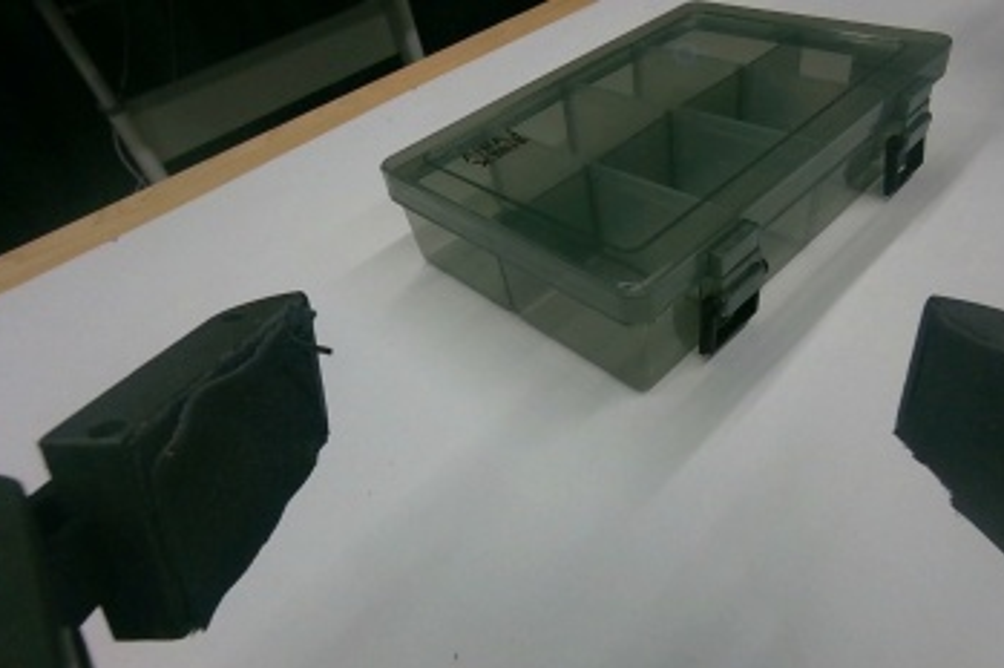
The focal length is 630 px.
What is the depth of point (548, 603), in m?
0.156
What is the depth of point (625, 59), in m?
0.306
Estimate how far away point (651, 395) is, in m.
0.200
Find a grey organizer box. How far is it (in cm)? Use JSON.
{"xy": [617, 197], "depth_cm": 22.6}
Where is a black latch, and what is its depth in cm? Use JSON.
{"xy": [907, 145], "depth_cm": 24.3}
